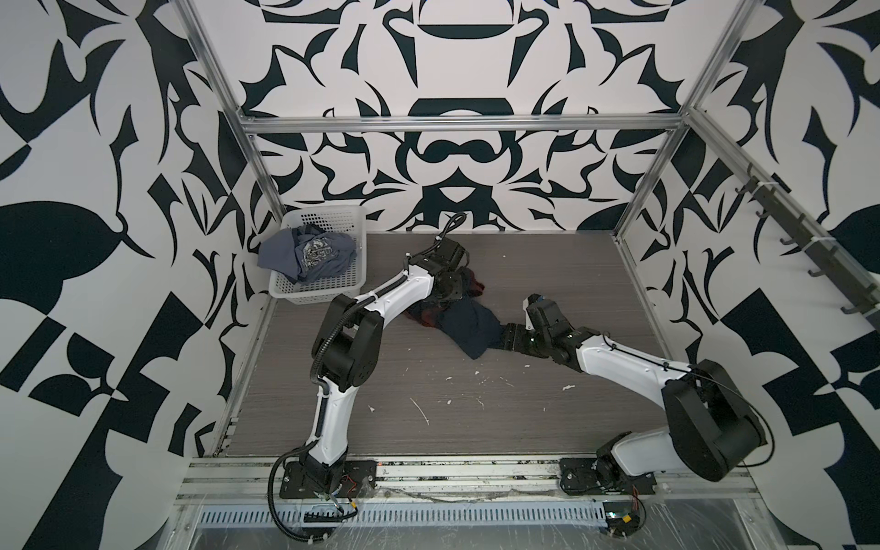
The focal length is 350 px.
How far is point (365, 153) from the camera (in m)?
1.043
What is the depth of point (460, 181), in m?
1.122
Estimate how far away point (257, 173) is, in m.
1.051
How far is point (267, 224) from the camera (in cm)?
114.6
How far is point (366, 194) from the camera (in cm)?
116.4
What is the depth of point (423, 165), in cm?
107.6
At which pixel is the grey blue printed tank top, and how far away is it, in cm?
(310, 254), 107.1 cm
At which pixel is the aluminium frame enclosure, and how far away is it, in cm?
(245, 124), 94.1 cm
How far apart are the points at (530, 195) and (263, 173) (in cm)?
85.1
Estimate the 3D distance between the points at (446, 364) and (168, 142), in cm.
80.5
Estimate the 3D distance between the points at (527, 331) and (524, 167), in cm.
54.0
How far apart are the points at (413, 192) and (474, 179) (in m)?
0.205
